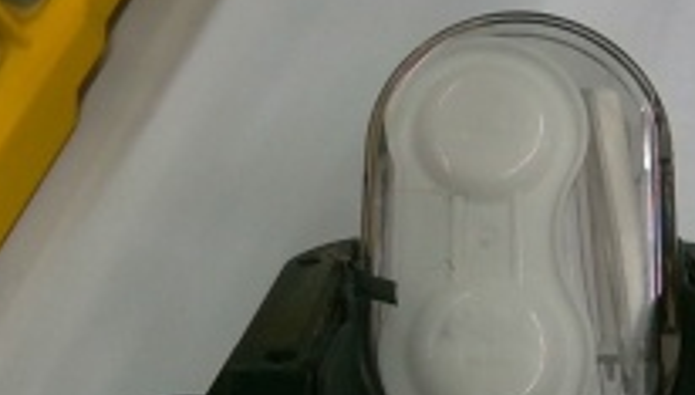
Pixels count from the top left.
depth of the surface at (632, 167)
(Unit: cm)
8.1 cm
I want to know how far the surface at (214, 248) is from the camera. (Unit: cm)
22.9 cm
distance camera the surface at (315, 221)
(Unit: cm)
22.9 cm
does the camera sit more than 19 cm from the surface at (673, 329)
no
